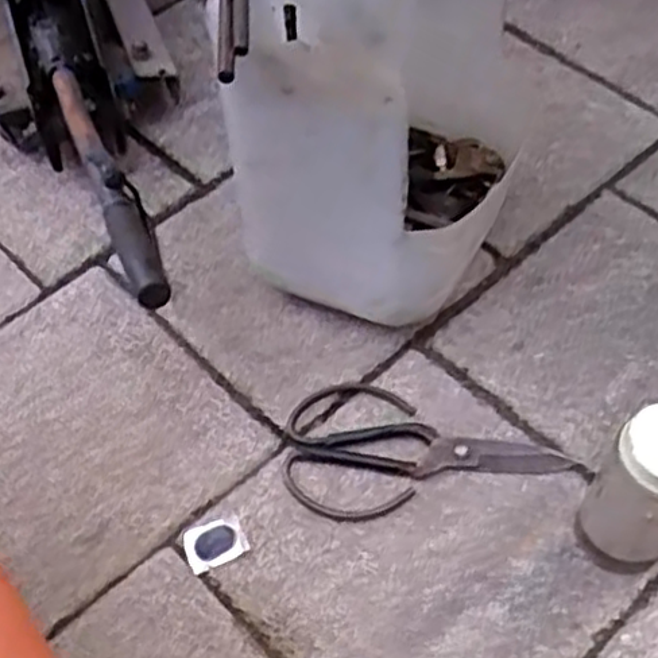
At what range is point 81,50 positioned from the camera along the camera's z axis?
771 millimetres

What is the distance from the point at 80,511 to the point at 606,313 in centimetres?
42.9

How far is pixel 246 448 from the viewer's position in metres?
0.644

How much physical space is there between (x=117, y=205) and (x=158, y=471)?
7.57 inches

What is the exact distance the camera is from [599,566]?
58.7 cm

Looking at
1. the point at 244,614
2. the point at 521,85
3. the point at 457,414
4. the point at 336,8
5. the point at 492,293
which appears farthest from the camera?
the point at 521,85

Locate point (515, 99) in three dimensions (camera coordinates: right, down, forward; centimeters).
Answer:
(16.8, -20.7, 81.1)

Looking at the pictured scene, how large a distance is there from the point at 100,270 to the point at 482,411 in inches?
13.38

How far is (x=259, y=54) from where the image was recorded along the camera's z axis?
0.537m

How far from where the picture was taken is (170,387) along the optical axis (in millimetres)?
677

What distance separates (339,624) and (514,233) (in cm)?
36.5

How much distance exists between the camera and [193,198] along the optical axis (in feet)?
2.653

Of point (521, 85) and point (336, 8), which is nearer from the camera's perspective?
point (336, 8)

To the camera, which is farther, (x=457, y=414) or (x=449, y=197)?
(x=449, y=197)

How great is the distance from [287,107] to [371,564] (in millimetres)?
305

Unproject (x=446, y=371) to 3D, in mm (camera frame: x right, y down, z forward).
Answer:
(90, 33, 676)

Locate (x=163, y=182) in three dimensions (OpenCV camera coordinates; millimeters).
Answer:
(-153, -135, 815)

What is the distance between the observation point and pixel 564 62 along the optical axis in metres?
0.886

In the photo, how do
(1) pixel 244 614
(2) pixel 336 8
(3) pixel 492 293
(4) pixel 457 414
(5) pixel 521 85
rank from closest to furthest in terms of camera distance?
(2) pixel 336 8, (1) pixel 244 614, (4) pixel 457 414, (3) pixel 492 293, (5) pixel 521 85

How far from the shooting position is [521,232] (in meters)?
0.757

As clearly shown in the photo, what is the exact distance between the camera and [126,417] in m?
0.660

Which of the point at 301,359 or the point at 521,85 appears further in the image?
the point at 521,85

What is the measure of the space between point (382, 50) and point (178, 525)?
346 mm
